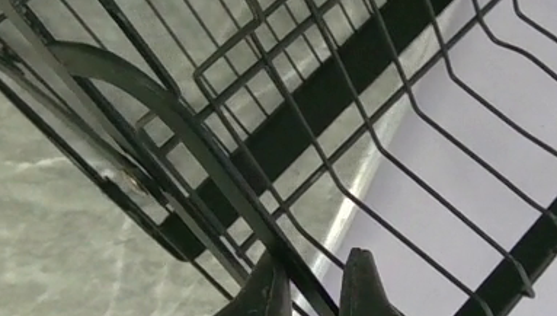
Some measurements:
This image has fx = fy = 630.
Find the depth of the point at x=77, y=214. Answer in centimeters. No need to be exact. 40cm
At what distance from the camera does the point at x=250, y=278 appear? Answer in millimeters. 116mm
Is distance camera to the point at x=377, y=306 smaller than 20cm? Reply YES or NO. YES
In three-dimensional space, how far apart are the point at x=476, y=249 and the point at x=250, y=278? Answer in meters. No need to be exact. 0.40m
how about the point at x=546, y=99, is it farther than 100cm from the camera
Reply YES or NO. NO
